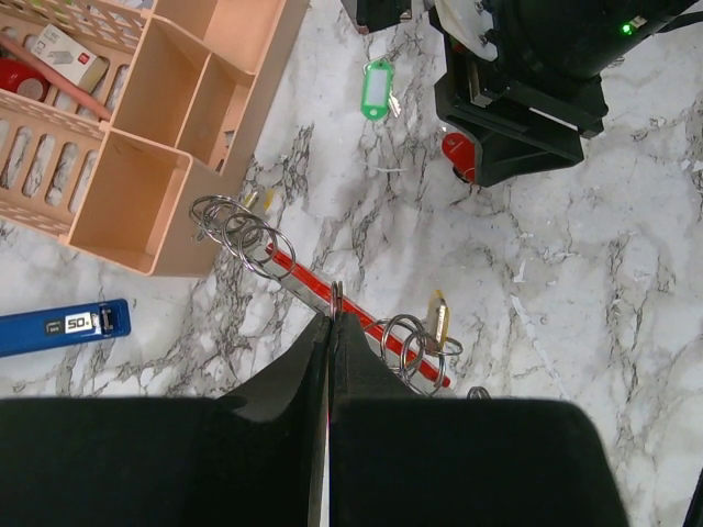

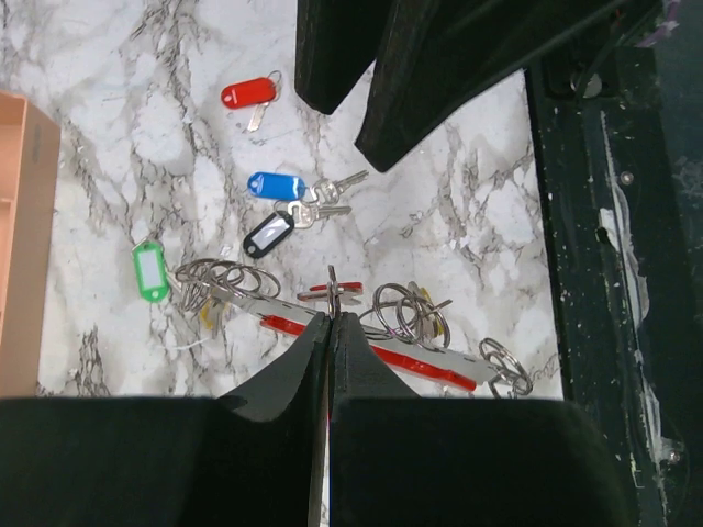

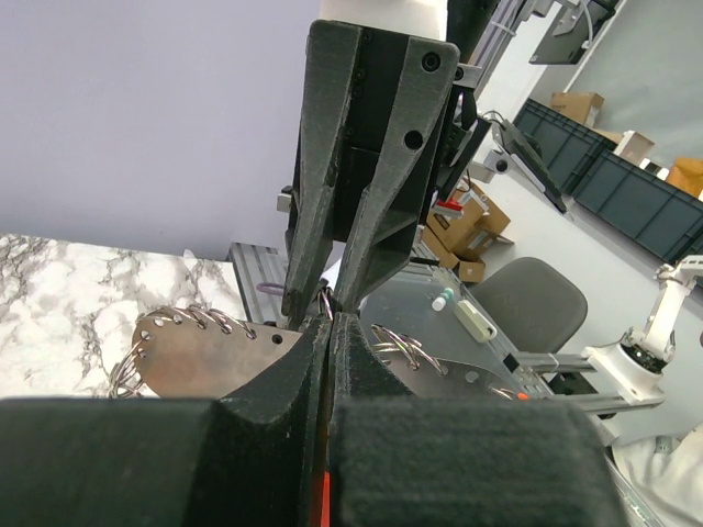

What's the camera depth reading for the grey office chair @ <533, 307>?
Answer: 155.4 centimetres, roughly.
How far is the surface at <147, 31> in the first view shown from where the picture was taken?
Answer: About 28.1 centimetres.
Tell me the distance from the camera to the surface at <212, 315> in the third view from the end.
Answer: Approximately 36.1 centimetres.
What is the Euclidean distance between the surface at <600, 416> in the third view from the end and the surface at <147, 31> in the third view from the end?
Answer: Estimated: 42.8 centimetres.
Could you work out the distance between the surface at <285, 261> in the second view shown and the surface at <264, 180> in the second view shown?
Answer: ~7.2 centimetres
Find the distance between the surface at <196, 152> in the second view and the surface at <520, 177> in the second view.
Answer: Best guess: 28.6 centimetres.
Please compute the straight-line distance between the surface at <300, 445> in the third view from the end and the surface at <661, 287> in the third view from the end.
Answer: The distance is about 37.0 centimetres.
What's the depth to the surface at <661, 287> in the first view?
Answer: 33.2 centimetres, roughly.
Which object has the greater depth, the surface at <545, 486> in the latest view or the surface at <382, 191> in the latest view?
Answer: The surface at <382, 191> in the latest view.
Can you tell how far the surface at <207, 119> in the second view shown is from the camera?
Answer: 37.4 centimetres or so.
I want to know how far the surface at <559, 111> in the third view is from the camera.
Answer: Roughly 254.2 centimetres from the viewpoint.
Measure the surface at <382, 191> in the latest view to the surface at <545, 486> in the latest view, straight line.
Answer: Best guess: 14.7 centimetres.
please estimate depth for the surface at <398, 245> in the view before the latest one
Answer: Depth: 36.6 centimetres.
